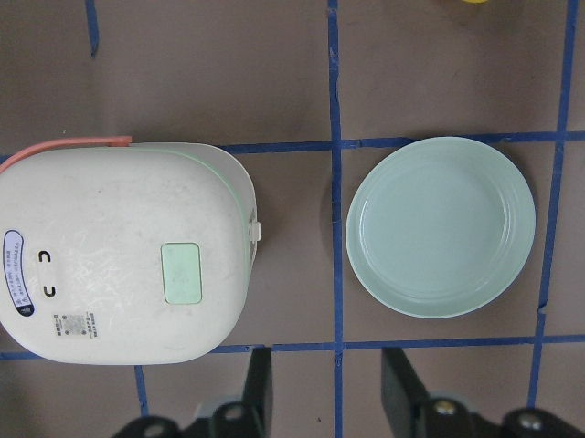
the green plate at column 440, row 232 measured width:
20 cm
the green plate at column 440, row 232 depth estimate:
47 cm
